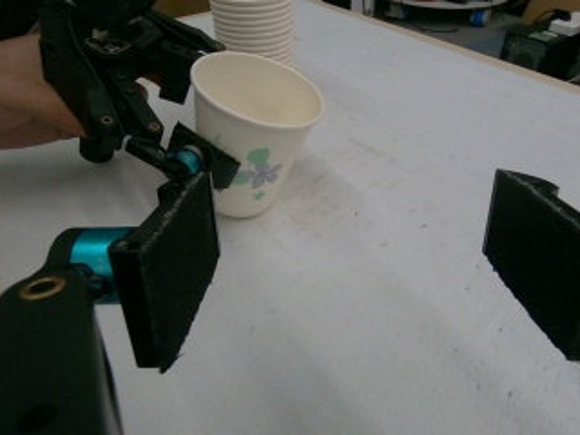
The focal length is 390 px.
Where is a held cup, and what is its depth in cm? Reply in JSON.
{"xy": [254, 136], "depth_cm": 20.8}
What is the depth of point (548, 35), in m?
1.400
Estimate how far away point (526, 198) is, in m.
0.095
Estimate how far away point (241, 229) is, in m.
0.252
